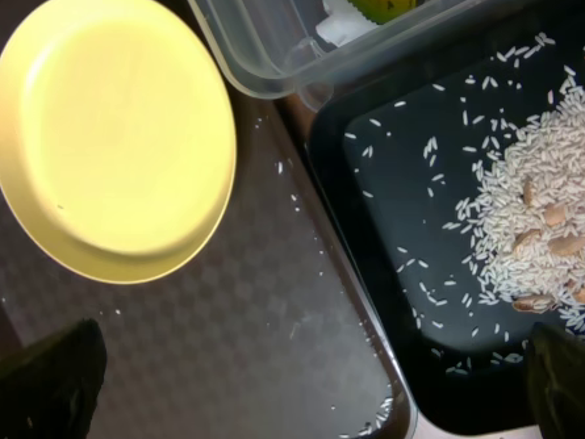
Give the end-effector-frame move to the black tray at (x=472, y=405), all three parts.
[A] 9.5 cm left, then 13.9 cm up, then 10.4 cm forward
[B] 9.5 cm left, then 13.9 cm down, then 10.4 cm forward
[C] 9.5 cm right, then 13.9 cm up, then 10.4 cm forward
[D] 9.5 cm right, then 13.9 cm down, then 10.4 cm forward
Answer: [D]
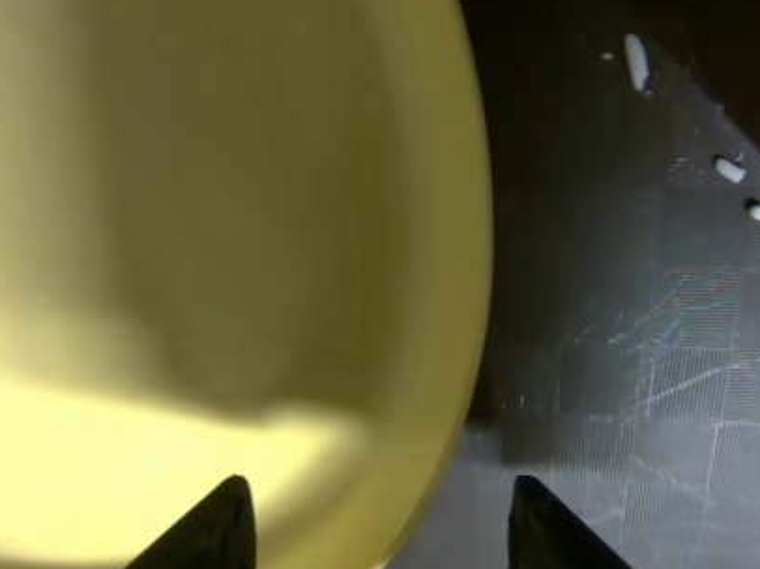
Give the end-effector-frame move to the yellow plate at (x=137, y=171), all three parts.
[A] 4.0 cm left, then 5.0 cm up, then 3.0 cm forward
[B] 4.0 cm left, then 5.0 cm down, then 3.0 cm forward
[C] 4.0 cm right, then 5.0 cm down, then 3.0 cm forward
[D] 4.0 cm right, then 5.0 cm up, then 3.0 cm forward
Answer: [A]
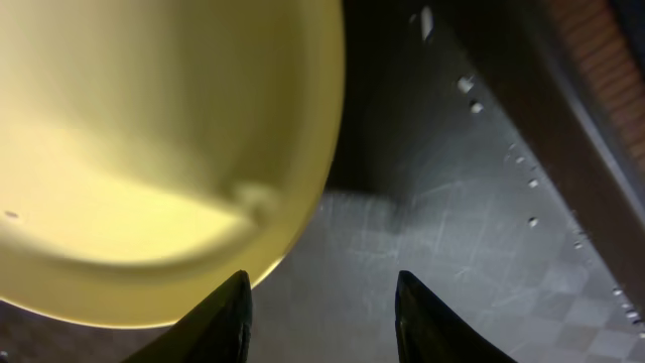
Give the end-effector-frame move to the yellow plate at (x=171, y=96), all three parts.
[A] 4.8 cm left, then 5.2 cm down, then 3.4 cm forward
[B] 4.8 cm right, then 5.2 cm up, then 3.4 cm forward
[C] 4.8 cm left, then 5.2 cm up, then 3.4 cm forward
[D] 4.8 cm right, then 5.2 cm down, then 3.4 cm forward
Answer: [C]
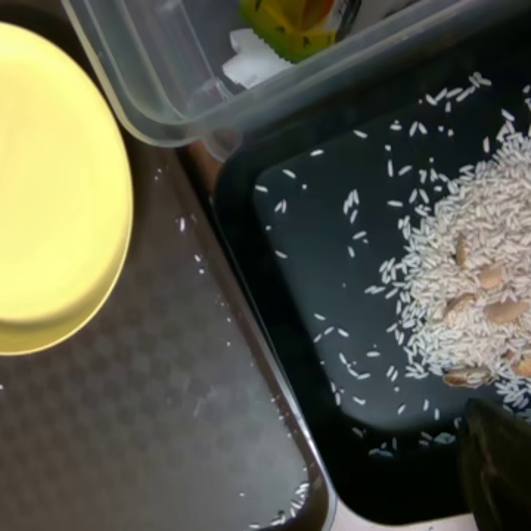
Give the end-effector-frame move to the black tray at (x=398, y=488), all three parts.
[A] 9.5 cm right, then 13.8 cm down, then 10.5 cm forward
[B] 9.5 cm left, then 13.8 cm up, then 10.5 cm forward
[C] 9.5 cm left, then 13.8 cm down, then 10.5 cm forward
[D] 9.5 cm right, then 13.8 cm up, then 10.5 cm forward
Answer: [A]
